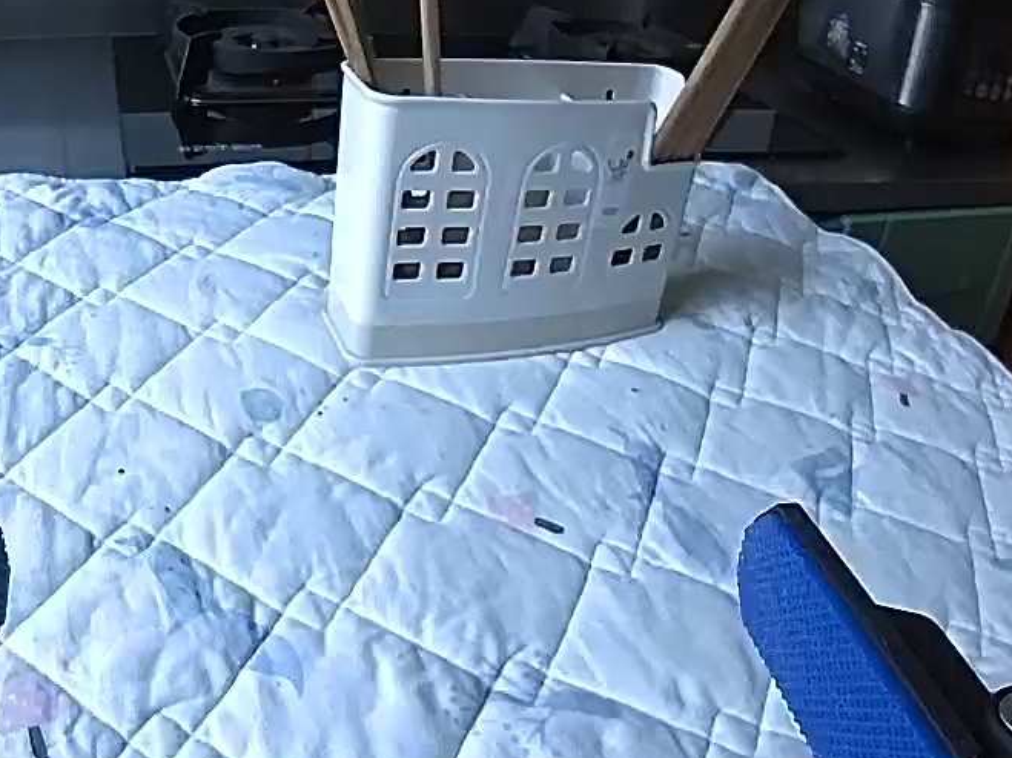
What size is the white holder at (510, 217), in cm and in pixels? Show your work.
Real span ≈ 15.8 cm
Edges: (509, 354), (514, 59)
Apparent span = √((514 − 509)² + (354 − 59)²) = 295 px
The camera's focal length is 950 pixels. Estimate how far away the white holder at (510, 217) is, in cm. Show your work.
Depth = focal length × real span ÷ apparent span = 950 × 15.8 ÷ 295 = 50.9 cm
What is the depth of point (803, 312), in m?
0.571
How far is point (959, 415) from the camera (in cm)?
46.9
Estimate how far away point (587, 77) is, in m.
0.513
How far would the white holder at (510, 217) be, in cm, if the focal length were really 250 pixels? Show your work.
Depth = focal length × real span ÷ apparent span = 250 × 15.8 ÷ 295 = 13.4 cm
